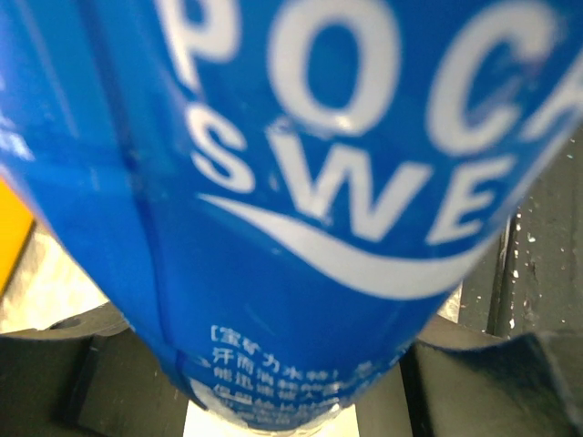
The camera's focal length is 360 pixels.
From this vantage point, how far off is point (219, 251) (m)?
0.051 m
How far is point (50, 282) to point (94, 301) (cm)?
5.2 cm
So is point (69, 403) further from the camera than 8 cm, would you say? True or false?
false
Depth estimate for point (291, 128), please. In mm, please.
43 mm
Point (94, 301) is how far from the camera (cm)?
31.6 cm
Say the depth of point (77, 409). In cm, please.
6.1 cm
